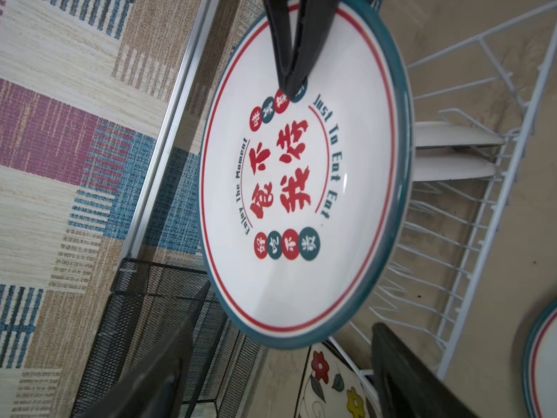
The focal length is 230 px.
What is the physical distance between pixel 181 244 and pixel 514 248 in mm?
573

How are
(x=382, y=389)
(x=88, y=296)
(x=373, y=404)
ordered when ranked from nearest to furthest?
1. (x=382, y=389)
2. (x=373, y=404)
3. (x=88, y=296)

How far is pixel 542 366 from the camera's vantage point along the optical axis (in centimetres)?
18.9

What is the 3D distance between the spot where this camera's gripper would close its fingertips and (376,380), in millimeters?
44

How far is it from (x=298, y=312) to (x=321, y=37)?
13.6 centimetres

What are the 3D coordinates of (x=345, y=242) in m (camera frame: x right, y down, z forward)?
(0.032, 0.014, 0.110)

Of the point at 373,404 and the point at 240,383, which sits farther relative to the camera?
the point at 240,383

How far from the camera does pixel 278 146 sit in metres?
0.158

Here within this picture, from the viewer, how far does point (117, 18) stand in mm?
436

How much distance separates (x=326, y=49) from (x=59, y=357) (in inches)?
28.37

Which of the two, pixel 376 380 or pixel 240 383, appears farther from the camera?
pixel 240 383

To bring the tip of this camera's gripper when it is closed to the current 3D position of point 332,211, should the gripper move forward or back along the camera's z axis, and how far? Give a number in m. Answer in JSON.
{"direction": "forward", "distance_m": 0.024}

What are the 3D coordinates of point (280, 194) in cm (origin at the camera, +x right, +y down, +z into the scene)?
(0.1, -0.9, 15.6)

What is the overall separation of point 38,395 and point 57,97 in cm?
56.9

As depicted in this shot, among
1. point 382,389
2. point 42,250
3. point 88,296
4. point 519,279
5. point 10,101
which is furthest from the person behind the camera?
point 88,296

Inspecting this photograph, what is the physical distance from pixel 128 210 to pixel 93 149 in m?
0.129

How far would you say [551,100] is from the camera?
0.801 ft

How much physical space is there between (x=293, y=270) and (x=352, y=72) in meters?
0.102

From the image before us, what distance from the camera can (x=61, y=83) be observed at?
1.385 ft

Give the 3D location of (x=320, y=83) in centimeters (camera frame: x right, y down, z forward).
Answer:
(2.3, -6.6, 12.9)

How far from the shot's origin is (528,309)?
0.221 meters

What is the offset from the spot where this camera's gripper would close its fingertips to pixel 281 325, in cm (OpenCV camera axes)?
(0.2, 1.2, 3.5)

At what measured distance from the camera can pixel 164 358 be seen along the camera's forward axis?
0.075 metres

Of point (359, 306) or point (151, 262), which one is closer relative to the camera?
point (359, 306)

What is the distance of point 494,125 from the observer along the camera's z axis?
0.937ft

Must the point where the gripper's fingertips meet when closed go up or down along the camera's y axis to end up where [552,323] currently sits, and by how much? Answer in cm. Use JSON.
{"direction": "down", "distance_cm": 3.8}

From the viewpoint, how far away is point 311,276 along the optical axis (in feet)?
0.413
